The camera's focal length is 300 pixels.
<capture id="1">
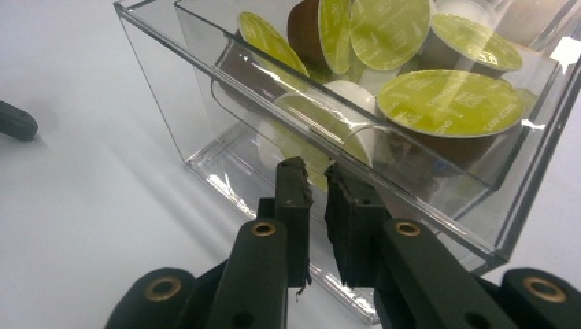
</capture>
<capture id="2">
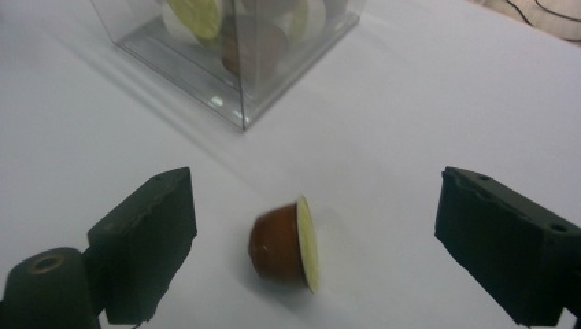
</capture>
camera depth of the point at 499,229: 0.07 m
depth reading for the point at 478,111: 0.26 m
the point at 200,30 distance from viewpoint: 0.22 m
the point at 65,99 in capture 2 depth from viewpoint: 0.23 m
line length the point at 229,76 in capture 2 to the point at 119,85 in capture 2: 0.09 m
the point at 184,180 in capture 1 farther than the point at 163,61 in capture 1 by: 0.06 m
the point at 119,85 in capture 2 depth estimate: 0.24 m
